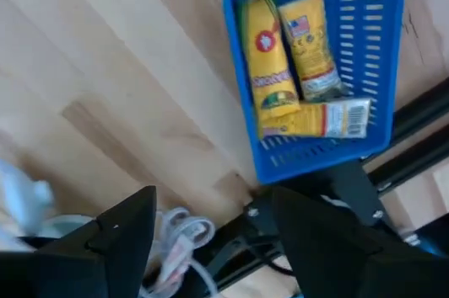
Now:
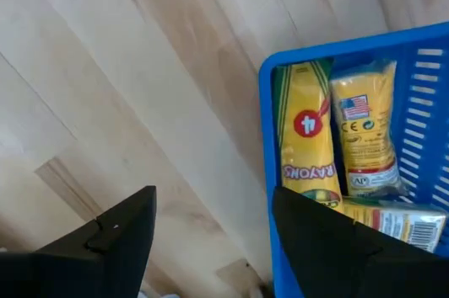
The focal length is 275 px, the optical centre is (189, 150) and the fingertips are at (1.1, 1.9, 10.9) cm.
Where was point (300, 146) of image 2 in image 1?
[262, 60]
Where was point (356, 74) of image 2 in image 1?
[296, 0]
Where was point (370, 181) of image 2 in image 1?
[318, 85]
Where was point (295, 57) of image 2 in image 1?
out of view
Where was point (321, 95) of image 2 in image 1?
[271, 18]
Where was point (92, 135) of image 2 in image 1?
[102, 76]
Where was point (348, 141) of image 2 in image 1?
[298, 54]
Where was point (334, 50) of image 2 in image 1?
out of view
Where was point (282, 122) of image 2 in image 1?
[246, 42]
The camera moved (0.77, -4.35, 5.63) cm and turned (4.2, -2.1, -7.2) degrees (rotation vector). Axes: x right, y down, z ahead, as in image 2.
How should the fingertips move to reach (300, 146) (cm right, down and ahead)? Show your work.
In image 1: (262, 60)
Lens distortion: small
With the camera's turn undone = (262, 60) rotated by (-4.2, 2.1, 7.2) degrees = (281, 91)
Parallax in y = 91 - 146 = -55 px
Pixels from centre = 91 - 150 = -59 px
Depth = (focal length * move down - pixels from centre * move ahead) / parallax = (275 * (-4.35) - (-59) * 5.63) / (-55) = (-1196.25 - (-332.17)) / (-55) = -864.08 / (-55) = 15.7 cm
Right of the camera = (x - centre x) * depth / focal length = (300 - 189) * 15.7 / 275 = 6.3 cm
Down from the camera = (y - centre y) * depth / focal length = (146 - 150) * 15.7 / 275 = -0.2 cm
From the fingertips = (right, down, depth) - fingertips = (6.3, -0.2, 15.7) - (1.1, 1.9, 10.9) = (5.2, -2.1, 4.8) cm
If I closed now, would that point be between the fingertips? no
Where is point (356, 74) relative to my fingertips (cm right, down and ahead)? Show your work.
In image 1: (296, 0)
Lens distortion: small
With the camera's turn undone = (296, 0) rotated by (-4.2, 2.1, 7.2) degrees = (320, 38)
Parallax in x = 320 - 356 = -36 px
Pixels from centre = 320 - 189 = 131 px
Depth = (focal length * move right - pixels from centre * move ahead) / parallax = (275 * 0.77 - 131 * 5.63) / (-36) = (211.75 - 737.53) / (-36) = -525.78 / (-36) = 14.6 cm
Right of the camera = (x - centre x) * depth / focal length = (356 - 189) * 14.6 / 275 = 8.9 cm
Down from the camera = (y - centre y) * depth / focal length = (74 - 150) * 14.6 / 275 = -4.0 cm
From the fingertips = (right, down, depth) - fingertips = (8.9, -4.0, 14.6) - (1.1, 1.9, 10.9) = (7.8, -5.9, 3.7) cm
If I closed now, would that point be between the fingertips? no
